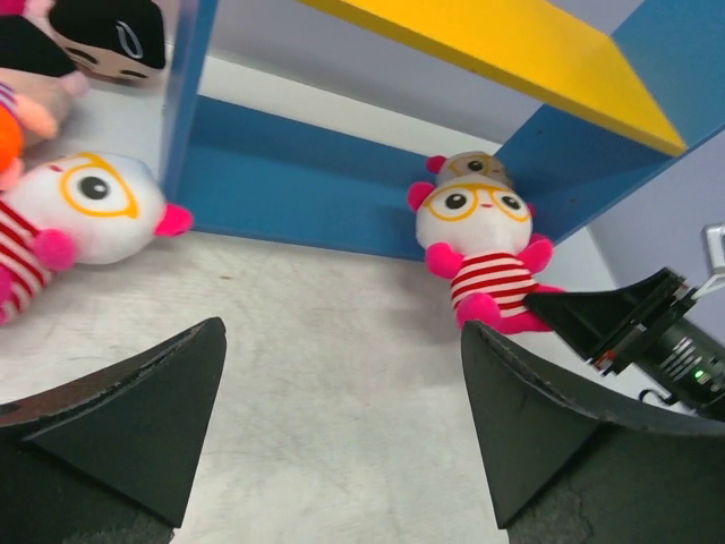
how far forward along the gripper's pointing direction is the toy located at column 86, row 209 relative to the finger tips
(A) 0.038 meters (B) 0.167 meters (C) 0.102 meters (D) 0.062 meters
B
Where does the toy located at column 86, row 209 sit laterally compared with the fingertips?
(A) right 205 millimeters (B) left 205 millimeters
B
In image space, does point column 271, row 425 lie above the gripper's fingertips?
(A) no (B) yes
A
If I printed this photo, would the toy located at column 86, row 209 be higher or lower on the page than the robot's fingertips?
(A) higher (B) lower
A
